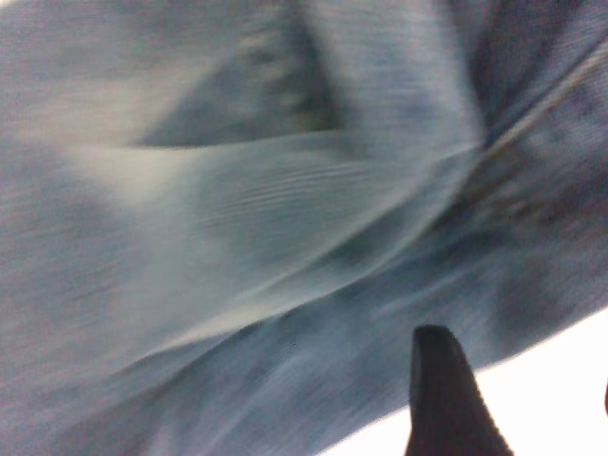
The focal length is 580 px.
In this image, the depth of pixel (432, 392) is roughly 0.098 m.
The actual distance between pixel (450, 375) and pixel (432, 392) is close to 0.007 m.
From where the picture was taken, pixel (474, 397) is about 0.097 m away.
Pixel (418, 403) lies at roughly 0.096 m from the camera.
Between pixel (416, 381) and pixel (418, 403), the distance is 0.011 m.
Pixel (450, 375) lies at roughly 0.103 m from the camera.
distance from pixel (440, 422) to pixel (421, 370) is roughly 0.017 m
In this image, the depth of pixel (440, 422) is roughly 0.090 m.
